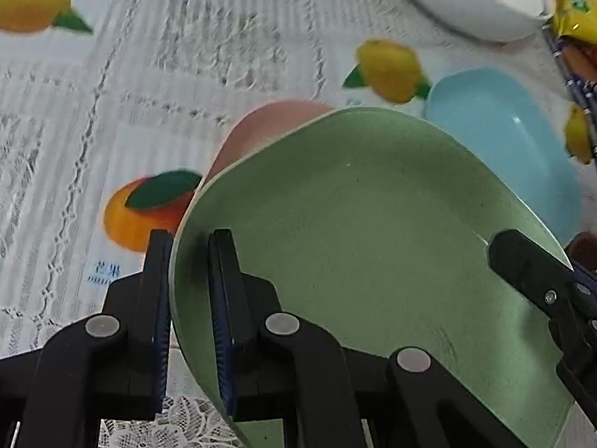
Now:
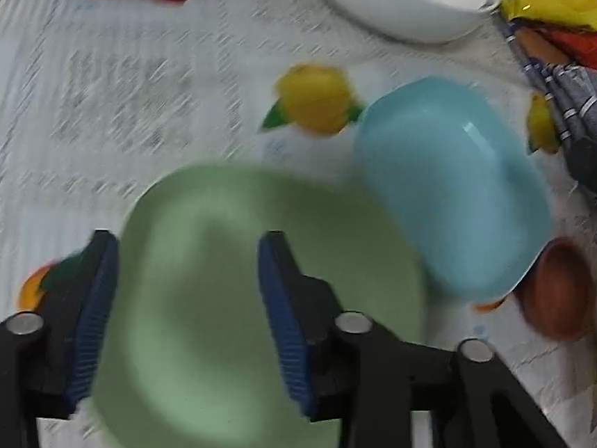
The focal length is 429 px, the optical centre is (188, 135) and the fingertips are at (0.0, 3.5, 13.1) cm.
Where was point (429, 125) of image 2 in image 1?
[484, 111]
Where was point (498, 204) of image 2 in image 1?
[537, 194]
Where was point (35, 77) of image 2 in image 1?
[134, 11]
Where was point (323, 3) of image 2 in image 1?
out of view
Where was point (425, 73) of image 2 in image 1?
[483, 65]
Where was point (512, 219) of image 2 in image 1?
[548, 210]
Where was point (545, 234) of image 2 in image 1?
[575, 228]
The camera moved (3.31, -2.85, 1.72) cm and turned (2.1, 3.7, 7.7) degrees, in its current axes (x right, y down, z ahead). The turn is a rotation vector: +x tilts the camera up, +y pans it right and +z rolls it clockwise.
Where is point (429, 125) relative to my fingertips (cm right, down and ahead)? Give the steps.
In image 1: (484, 111)
Lens distortion: too large to triangulate
Estimated depth ≈ 25.6 cm
Right of the camera ≈ 16.2 cm
Down from the camera ≈ -0.6 cm
From the fingertips = (right, down, depth) - fingertips = (16.2, -0.6, 25.6) - (0.0, 3.5, 13.1) = (16.2, -4.1, 12.5) cm
Would closing now pinch that exact spot? no
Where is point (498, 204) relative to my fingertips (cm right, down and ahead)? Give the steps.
In image 1: (537, 194)
Lens distortion: too large to triangulate
Estimated depth ≈ 22.8 cm
Right of the camera ≈ 20.7 cm
Down from the camera ≈ 4.6 cm
From the fingertips = (right, down, depth) - fingertips = (20.7, 4.6, 22.8) - (0.0, 3.5, 13.1) = (20.7, 1.1, 9.7) cm
Would closing now pinch that exact spot? no
